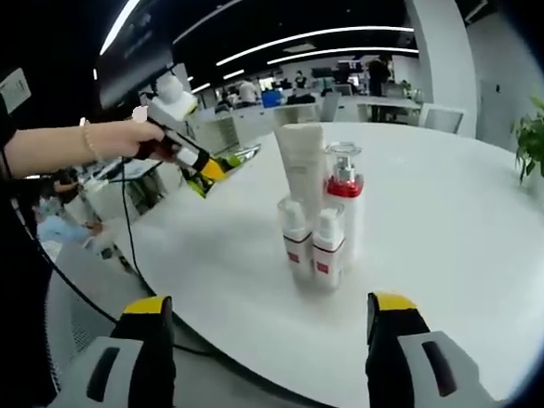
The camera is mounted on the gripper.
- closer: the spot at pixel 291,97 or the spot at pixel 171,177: The spot at pixel 171,177
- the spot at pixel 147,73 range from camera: 50 cm
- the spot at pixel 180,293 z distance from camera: 27 cm
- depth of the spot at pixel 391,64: 296 cm
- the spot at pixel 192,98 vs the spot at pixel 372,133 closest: The spot at pixel 192,98
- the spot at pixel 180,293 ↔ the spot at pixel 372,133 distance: 91 cm
